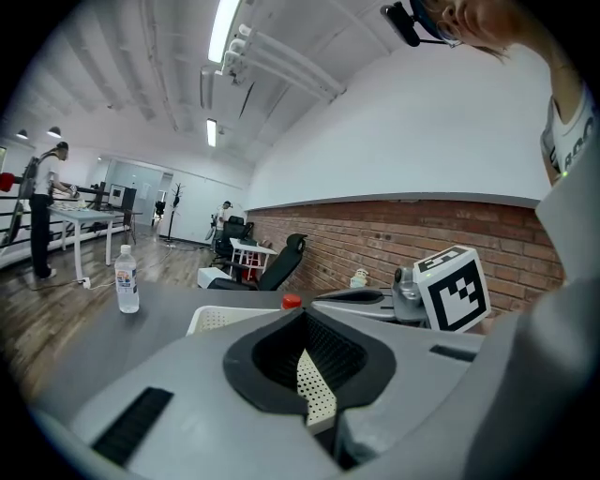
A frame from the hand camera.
Operator: Is the red cap located at (292, 301) nearer than 0.1 m to the camera or not? Reply YES or NO.
Robot: NO
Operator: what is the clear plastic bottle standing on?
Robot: the grey table
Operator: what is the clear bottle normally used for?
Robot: holding drinking water
Operator: Give the range difference of the point at (314, 144) relative to the point at (422, 304). Give it in m. Roughly is fine. Just the number.
Robot: 1.4
Operator: Along the viewing direction, how far away is the point at (311, 223)? Give it in m. Roughly is fine. Just the number.
Robot: 1.5
Operator: closest to cam between the point at (209, 211) and the point at (291, 263)?
Robot: point at (291, 263)
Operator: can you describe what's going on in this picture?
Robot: it's a wide fisheye view from a grey gripper over a grey table in a big white room with a wood-look floor and a partly brick wall. someone is leaning in at the top right, and other people are around desks and chairs in the background. a cube with a black and white marker pattern is mounted on the right side.
